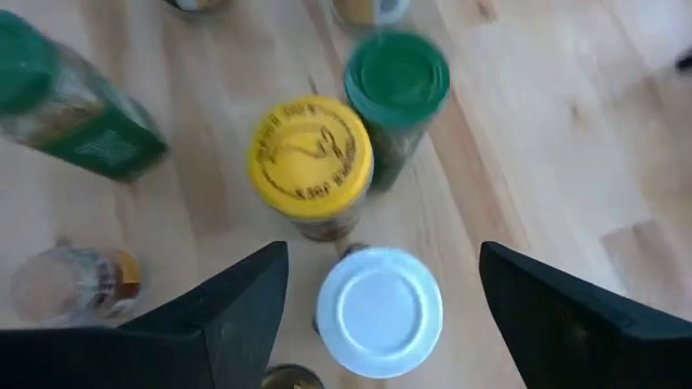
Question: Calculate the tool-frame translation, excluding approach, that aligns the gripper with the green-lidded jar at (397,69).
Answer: To center the green-lidded jar at (397,69) on the tool axis, the gripper moves 0.8 cm right and 5.4 cm up.

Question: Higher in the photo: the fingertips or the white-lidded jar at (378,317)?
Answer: The fingertips are higher in the photo.

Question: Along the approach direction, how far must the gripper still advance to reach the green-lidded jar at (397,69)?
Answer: I'd say 5.8 cm.

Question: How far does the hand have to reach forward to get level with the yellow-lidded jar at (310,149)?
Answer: The yellow-lidded jar at (310,149): 3.6 cm.

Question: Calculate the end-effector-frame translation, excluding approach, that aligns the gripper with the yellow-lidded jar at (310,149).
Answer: Jog 2.7 cm left and 2.6 cm up.

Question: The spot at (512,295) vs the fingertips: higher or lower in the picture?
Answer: In the picture, the spot at (512,295) appears lower than the fingertips.

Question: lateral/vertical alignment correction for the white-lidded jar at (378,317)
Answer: Move 0.1 cm left and 2.7 cm down to align with the white-lidded jar at (378,317).

